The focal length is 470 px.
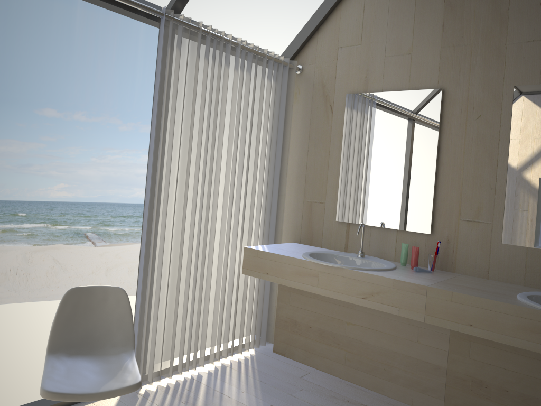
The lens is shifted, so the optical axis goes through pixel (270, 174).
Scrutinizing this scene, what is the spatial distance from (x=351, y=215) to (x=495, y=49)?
1307mm

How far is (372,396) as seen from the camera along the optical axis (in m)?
2.76

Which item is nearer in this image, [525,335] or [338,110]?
[525,335]

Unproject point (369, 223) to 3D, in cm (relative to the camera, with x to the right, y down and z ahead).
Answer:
(64, 31, 303)

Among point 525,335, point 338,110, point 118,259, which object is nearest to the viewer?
point 525,335

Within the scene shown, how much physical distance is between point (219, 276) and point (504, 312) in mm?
1623

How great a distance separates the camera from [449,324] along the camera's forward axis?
2.18 metres

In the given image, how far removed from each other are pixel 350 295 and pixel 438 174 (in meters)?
0.91

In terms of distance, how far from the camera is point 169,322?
8.91 ft

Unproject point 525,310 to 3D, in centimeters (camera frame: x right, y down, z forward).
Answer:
(109, 57, 199)

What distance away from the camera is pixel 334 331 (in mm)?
3019

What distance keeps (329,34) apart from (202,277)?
1.90 meters

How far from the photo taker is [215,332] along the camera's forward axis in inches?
116

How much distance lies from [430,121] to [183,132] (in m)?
1.48

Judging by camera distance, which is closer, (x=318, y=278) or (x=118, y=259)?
(x=318, y=278)

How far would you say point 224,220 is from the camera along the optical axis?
9.68 feet

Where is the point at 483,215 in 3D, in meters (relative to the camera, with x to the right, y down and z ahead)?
(1.19, 0.23, 2.62)

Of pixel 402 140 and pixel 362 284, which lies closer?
pixel 362 284

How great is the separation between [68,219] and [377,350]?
10.9 metres

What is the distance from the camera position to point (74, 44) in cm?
1193

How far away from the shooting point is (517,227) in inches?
98.7

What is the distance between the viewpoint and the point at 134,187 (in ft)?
42.2

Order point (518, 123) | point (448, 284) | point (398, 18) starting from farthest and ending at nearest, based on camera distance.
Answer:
1. point (398, 18)
2. point (518, 123)
3. point (448, 284)
